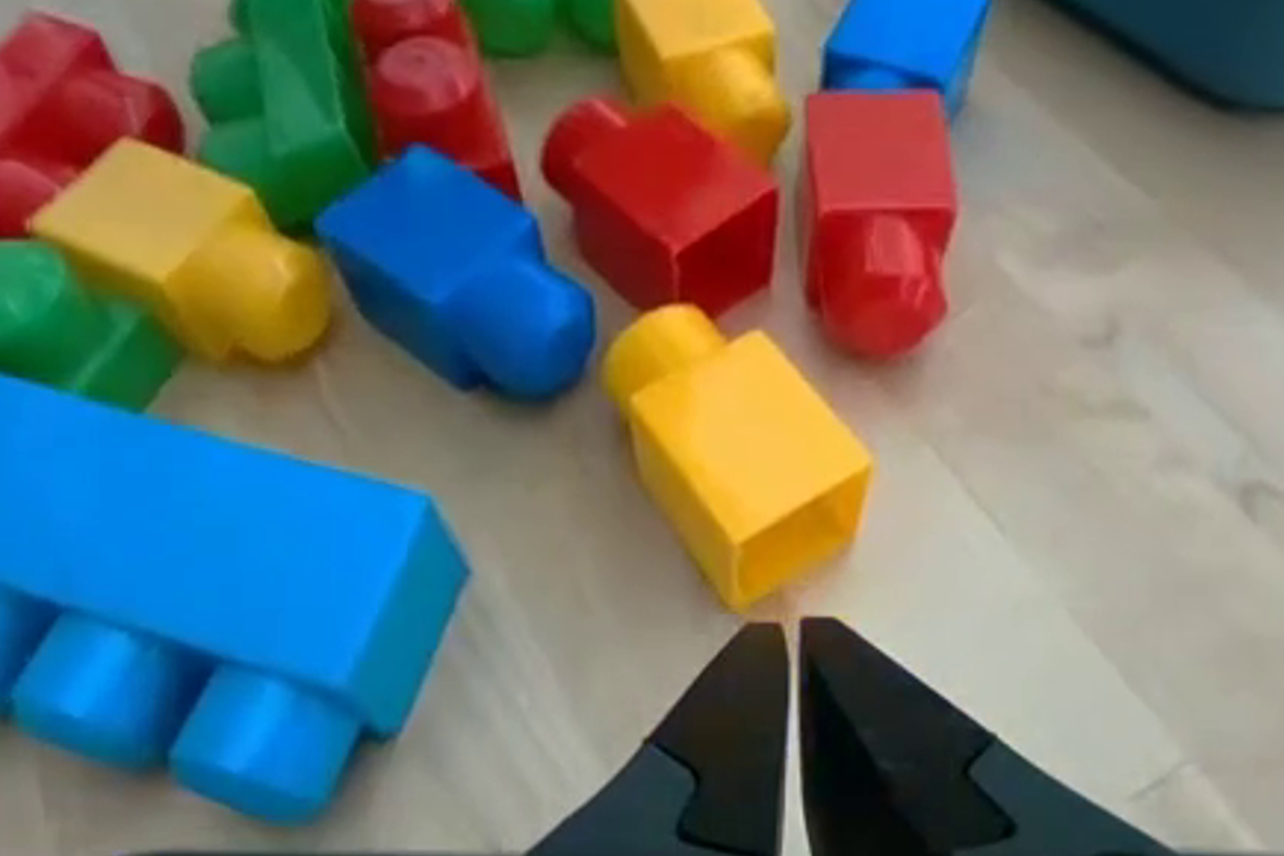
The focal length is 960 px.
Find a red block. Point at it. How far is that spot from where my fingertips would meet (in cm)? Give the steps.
Where the fingertips would meet: pixel (789, 653), depth ≈ 10.9 cm
Red block: pixel (878, 208), depth ≈ 20.3 cm
Forward = object depth - fingertip depth = 20.3 - 10.9 = 9.4 cm
Right of the fingertips ≈ 2.8 cm
Down from the fingertips ≈ -7.9 cm
Distance = √(forward² + right² + down²) = √(9.4² + 2.8² + (-7.9)²) = 12.6 cm
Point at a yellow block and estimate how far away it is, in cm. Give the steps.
Position in the image: (169, 243)
Edges: (77, 177), (320, 334)
Size in pixels = √((320 - 77)² + (334 - 177)²) = 289 px
True size ≈ 6.3 cm
Depth = focal length · true size / size in pixels = 960 · 6.3 / 289 = 20.9 cm
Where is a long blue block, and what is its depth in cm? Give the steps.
Position in the image: (78, 568)
Edges: (32, 729), (144, 418)
Size in pixels = √((144 - 32)² + (729 - 418)²) = 331 px
True size ≈ 5.7 cm
Depth = focal length · true size / size in pixels = 960 · 5.7 / 331 = 16.5 cm
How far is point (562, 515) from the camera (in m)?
0.203
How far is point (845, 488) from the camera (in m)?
0.175
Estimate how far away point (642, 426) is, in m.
0.182
